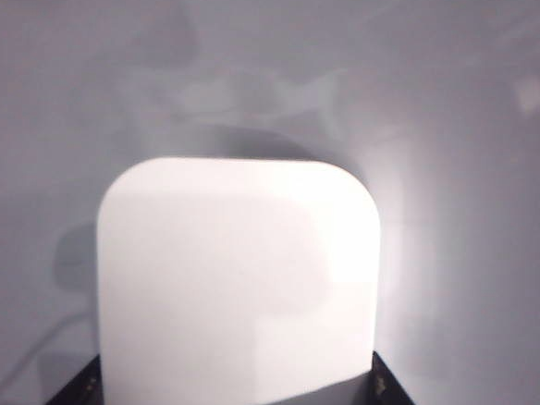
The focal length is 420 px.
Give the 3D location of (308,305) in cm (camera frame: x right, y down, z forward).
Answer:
(0.8, 2.2, 8.9)

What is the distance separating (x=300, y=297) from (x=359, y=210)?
0.073 ft

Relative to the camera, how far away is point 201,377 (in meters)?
0.09

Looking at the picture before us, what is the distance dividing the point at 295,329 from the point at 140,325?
33 millimetres

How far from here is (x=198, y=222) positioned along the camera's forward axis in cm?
8.7

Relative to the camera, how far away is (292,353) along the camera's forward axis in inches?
3.54

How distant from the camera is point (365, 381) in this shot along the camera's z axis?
92 mm

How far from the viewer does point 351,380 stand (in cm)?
9.2

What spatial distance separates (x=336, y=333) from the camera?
0.296ft

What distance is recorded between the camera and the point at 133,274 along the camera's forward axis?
0.285 feet

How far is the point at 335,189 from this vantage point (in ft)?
0.29

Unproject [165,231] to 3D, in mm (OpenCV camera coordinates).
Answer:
(-21, 6, 86)

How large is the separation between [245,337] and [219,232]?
0.075 feet

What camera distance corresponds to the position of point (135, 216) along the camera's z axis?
0.281 ft

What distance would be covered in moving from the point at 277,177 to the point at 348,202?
1.6 centimetres

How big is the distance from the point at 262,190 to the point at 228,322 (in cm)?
2.8

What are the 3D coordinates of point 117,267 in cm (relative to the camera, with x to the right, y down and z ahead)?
(-3.1, 1.3, 8.6)
